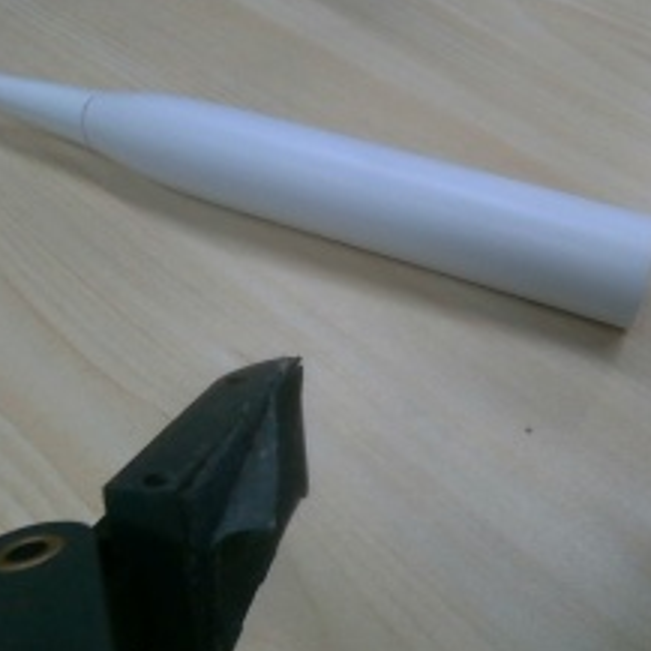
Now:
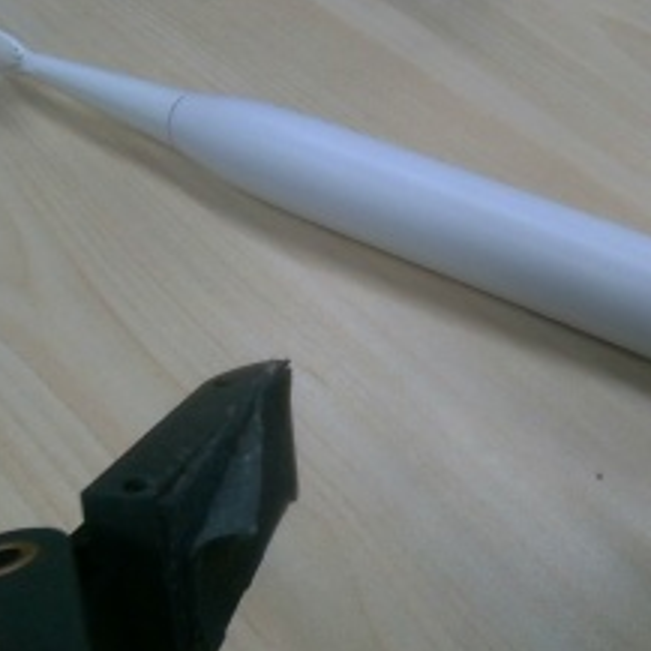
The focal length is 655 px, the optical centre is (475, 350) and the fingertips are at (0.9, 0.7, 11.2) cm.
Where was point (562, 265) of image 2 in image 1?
[476, 226]
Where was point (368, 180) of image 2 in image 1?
[282, 161]
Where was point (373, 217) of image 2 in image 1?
[290, 197]
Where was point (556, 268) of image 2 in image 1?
[470, 230]
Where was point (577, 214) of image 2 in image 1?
[489, 176]
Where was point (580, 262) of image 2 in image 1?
[493, 222]
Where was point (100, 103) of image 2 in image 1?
[13, 110]
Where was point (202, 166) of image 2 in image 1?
[120, 163]
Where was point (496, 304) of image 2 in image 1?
[419, 273]
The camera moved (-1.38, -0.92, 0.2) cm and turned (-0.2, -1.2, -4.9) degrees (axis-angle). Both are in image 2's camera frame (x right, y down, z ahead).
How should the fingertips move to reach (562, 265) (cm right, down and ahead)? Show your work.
Same point in image 1: (476, 226)
Lens distortion: small
With the camera's turn undone = (476, 226) rotated by (0.2, 1.2, 4.9) degrees = (500, 225)
Parallax in x = 500 − 562 = -62 px
Pixels from centre = 500 − 475 = 25 px
Depth = (focal length × move right − pixels from centre × move ahead) ÷ parallax = (655 × (-1.38) − 25 × 0.2) ÷ (-62) = (-903.9 − 5) ÷ (-62) = -908.9 ÷ (-62) = 14.7 cm
Right of the camera = (x − centre x) × depth ÷ focal length = (562 − 475) × 14.7 ÷ 655 = 2.0 cm
Down from the camera = (y − centre y) × depth ÷ focal length = (265 − 350) × 14.7 ÷ 655 = -1.9 cm
Offset = (right, down, depth) − fingertips = (2.0, -1.9, 14.7) − (0.9, 0.7, 11.2) = (1.1, -2.6, 3.5) cm
Between the fingers? no
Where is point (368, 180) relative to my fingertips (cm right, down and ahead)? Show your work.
Same point in image 1: (282, 161)
Lens distortion: small
With the camera's turn undone = (282, 161) rotated by (0.2, 1.2, 4.9) degrees = (313, 144)
Parallax in x = 313 − 368 = -55 px
Pixels from centre = 313 − 475 = -162 px
Depth = (focal length × move right − pixels from centre × move ahead) ÷ parallax = (655 × (-1.38) − (-162) × 0.2) ÷ (-55) = (-903.9 − (-32.4)) ÷ (-55) = -871.5 ÷ (-55) = 15.8 cm
Right of the camera = (x − centre x) × depth ÷ focal length = (368 − 475) × 15.8 ÷ 655 = -2.6 cm
Down from the camera = (y − centre y) × depth ÷ focal length = (180 − 350) × 15.8 ÷ 655 = -4.1 cm
Offset = (right, down, depth) − fingertips = (-2.6, -4.1, 15.8) − (0.9, 0.7, 11.2) = (-3.5, -4.8, 4.6) cm
Between the fingers? no
